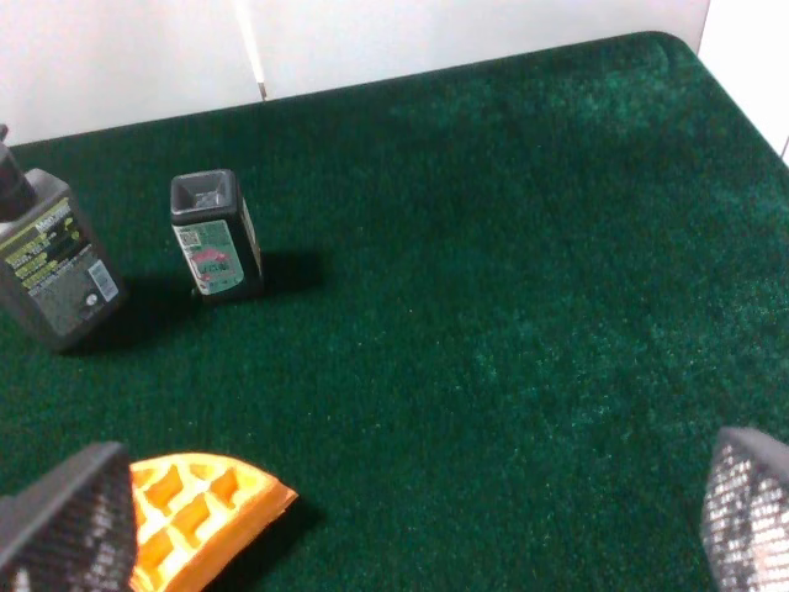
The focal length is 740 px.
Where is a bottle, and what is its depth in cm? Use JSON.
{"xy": [210, 215], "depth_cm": 45.9}
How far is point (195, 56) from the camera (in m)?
0.64
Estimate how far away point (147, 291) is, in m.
0.53
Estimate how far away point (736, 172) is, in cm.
55.0
